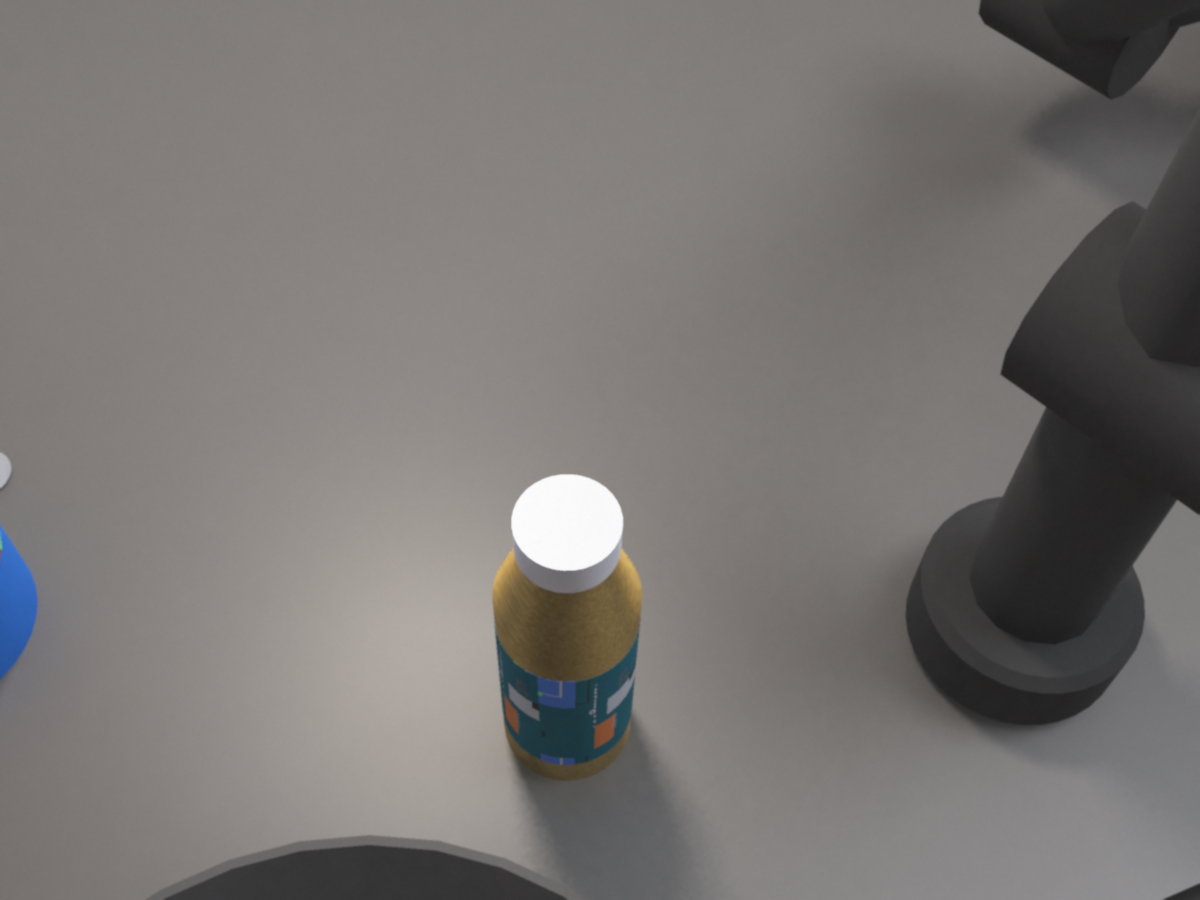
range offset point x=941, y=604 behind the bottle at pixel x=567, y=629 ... 8.8 centimeters.
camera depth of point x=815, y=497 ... 55.3 centimeters.
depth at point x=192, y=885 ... 42.1 centimeters.
